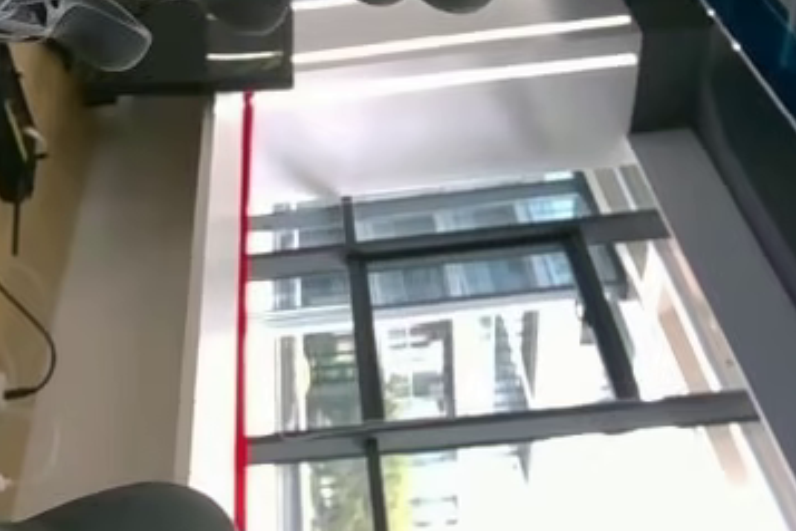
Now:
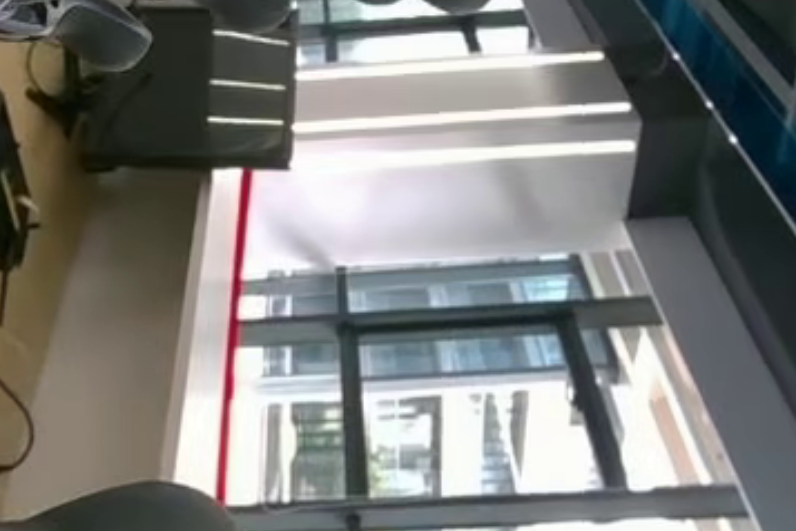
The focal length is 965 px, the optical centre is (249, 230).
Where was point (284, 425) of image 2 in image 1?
[297, 357]
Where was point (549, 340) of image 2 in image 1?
[557, 258]
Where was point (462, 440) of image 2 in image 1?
[474, 364]
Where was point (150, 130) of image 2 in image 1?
[150, 59]
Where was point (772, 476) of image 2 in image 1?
[781, 379]
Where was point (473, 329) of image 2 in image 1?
[481, 251]
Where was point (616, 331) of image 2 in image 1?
[623, 246]
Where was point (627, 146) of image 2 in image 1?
[628, 59]
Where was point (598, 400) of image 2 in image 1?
[607, 315]
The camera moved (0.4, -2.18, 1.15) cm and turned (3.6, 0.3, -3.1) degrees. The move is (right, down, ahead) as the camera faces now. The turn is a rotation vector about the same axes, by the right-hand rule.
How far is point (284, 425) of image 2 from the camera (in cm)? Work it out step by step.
Match in image 1: (297, 357)
Lens distortion: small
Corrected for the turn = (297, 357) rotated by (-3.6, -0.3, 3.1) degrees = (284, 422)
Disparity in y = 422 - 425 = -3 px, too small to triangulate
Estimated depth ~ 425.7 cm
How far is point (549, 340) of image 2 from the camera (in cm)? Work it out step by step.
Match in image 1: (557, 258)
Lens distortion: small
Corrected for the turn = (557, 258) rotated by (-3.6, -0.3, 3.1) degrees = (549, 335)
Disparity in y = 335 - 340 = -5 px, too small to triangulate
Estimated depth ~ 434.4 cm
